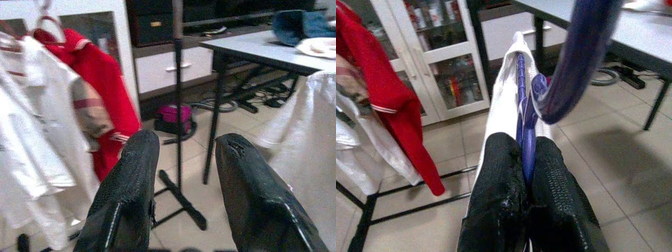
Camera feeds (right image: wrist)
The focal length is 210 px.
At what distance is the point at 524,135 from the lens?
8.0 cm

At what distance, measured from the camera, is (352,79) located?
451 mm

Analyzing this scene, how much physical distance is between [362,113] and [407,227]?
56.0cm

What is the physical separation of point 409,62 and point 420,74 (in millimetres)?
75

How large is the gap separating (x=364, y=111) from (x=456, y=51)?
2.054ft

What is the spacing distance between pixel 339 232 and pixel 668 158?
1.42m

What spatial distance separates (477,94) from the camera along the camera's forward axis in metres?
1.23

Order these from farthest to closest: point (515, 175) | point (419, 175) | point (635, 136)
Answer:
point (635, 136), point (419, 175), point (515, 175)

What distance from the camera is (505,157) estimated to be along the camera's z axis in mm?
69

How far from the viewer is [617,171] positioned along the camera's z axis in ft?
2.93

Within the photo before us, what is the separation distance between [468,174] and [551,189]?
1.00 meters

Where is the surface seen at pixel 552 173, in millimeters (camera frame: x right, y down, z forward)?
(15, 15, 65)

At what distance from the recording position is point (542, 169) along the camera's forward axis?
0.07 m

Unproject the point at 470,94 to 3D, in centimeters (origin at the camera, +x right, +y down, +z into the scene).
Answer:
(-19.4, -17.4, 123.0)

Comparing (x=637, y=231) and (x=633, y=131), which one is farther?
(x=633, y=131)

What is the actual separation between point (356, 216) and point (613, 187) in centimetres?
112.4

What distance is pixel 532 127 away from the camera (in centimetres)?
8.1

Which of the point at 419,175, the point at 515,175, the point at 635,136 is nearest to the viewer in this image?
the point at 515,175

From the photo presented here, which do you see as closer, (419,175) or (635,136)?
(419,175)

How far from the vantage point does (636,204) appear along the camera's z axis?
794 millimetres

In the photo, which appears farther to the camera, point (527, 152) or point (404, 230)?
point (404, 230)

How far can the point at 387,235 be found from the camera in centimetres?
85.0

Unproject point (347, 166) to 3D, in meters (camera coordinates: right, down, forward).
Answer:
(-0.474, 0.126, 0.635)
